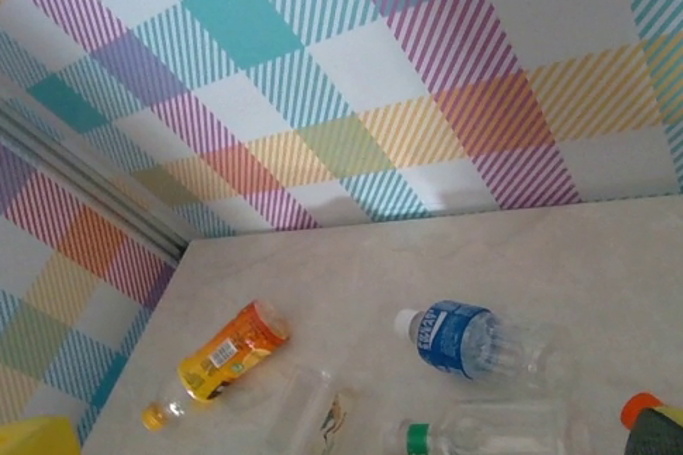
which way sideways does the blue label located at (464, 341) need to go in the picture to line up with the gripper?
=> Left
To bring the small green cap located at (418, 445) into line with the stationary gripper, toward which side of the picture should it be moved?
=> Left
To narrow the gap to the small green cap located at (418, 445), which vertical direction should the gripper move in the picture?
=> Down
Image-space vertical direction needed to move the blue label located at (464, 341) onto the small green cap located at (418, 445): up or down?
=> Down
